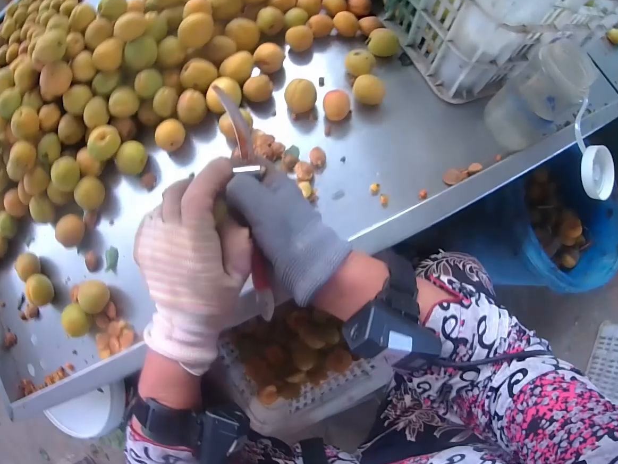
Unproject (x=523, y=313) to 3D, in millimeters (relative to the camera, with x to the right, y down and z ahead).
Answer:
(616, 230, 766)

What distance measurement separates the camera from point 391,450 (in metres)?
0.323

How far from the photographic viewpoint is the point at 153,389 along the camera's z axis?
0.220 meters

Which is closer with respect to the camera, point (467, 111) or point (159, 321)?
point (159, 321)

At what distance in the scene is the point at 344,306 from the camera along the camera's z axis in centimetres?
24.0

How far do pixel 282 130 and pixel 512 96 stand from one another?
327 mm

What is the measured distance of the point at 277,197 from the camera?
0.226 meters

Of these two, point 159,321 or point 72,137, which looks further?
point 72,137

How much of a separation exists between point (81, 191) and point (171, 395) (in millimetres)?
286

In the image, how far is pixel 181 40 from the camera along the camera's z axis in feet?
1.125

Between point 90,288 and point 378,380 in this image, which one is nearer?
point 90,288

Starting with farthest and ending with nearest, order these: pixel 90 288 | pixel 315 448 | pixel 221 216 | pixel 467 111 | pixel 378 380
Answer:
1. pixel 378 380
2. pixel 467 111
3. pixel 315 448
4. pixel 90 288
5. pixel 221 216

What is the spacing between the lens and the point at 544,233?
0.551m

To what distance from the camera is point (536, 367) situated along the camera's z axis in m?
0.193

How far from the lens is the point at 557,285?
40.8cm

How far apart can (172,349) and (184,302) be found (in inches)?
1.65

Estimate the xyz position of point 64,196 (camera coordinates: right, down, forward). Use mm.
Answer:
(-329, -51, 345)

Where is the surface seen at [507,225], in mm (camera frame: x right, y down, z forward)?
(327, -14, 467)

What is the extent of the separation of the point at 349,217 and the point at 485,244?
0.323m

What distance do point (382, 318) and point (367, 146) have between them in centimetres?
26.4

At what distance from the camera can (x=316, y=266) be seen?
0.221m

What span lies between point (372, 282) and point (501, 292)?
2.422 ft

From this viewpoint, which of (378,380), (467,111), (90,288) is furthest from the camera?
(378,380)
